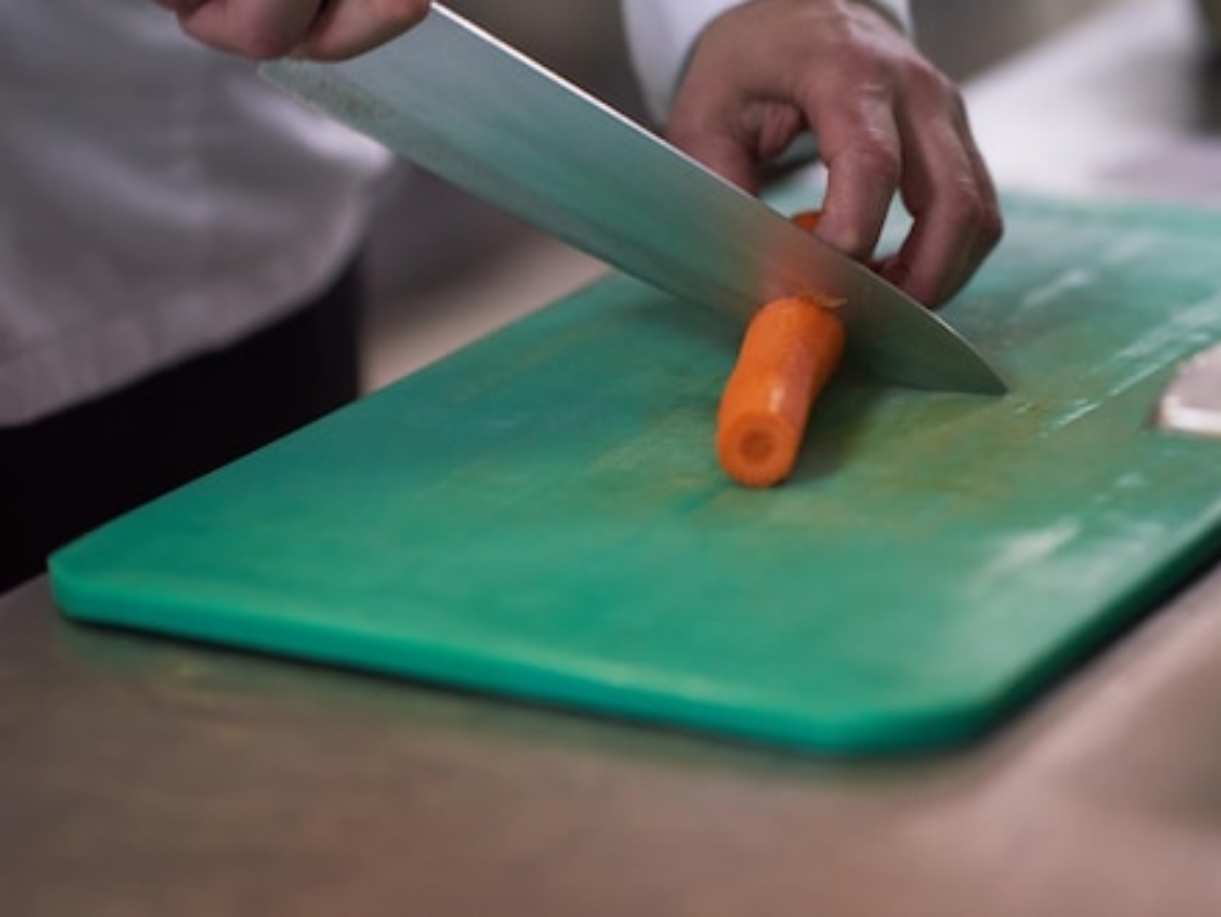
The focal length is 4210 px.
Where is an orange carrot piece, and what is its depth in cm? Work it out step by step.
Location: (776, 388)
Edges: (740, 480), (809, 299)
Size in the image = sqrt((809 - 740)^2 + (480 - 299)^2) = 194 px
Actual size: about 5.7 cm
Depth = focal length * actual size / size in the image = 4210 * 5.7 / 194 = 123.7 cm
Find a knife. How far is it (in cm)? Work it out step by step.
Location: (617, 193)
Edges: (266, 65), (1002, 383)
Size in the image = sqrt((1002 - 266)^2 + (383 - 65)^2) = 802 px
Actual size: about 24.6 cm
Depth = focal length * actual size / size in the image = 4210 * 24.6 / 802 = 129.1 cm
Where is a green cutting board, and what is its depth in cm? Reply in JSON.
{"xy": [720, 578], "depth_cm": 115.9}
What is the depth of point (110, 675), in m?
1.147
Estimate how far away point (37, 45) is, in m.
1.470
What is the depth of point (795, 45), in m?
1.405
